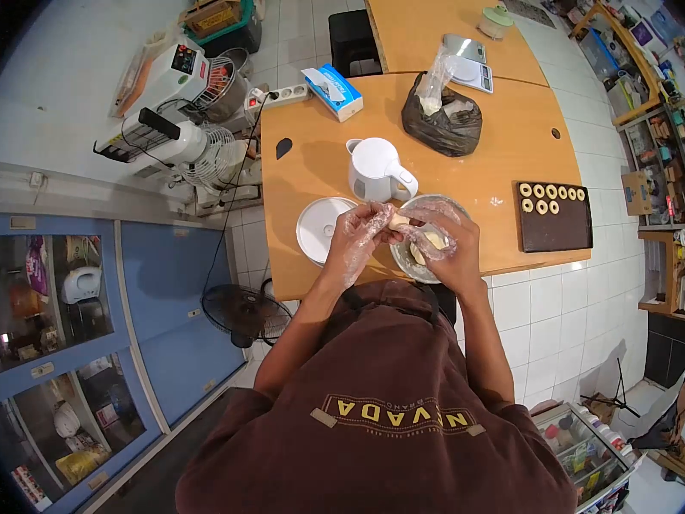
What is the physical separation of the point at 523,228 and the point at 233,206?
155.2 centimetres

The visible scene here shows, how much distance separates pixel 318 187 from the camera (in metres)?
0.804

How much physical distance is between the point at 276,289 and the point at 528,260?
0.835 metres

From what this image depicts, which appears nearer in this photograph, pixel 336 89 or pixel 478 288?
pixel 478 288

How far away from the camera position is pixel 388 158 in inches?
22.04

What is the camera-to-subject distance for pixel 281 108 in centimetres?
77.5

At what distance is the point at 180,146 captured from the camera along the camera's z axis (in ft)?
2.852

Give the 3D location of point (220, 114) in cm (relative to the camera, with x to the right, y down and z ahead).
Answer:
(-69.9, -80.4, 121.6)

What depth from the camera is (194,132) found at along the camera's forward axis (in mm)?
882

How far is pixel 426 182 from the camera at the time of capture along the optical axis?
0.756m

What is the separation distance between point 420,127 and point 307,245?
19.23 inches

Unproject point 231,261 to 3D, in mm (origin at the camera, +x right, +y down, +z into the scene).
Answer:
(-684, 24, 1529)

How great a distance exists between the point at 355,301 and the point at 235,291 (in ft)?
3.090

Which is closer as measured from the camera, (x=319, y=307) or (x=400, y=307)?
(x=319, y=307)

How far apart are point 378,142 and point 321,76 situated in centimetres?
33.0

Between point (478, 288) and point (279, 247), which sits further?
point (279, 247)

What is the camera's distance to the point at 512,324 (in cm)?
140.4

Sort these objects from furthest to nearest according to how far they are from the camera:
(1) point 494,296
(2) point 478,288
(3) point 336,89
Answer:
(1) point 494,296, (3) point 336,89, (2) point 478,288

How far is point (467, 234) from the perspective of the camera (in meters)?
0.287

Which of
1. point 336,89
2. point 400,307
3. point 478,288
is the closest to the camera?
point 478,288

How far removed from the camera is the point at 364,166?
566 mm

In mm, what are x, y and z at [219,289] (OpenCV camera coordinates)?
(-626, 160, 1226)

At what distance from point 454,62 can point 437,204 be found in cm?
71.1
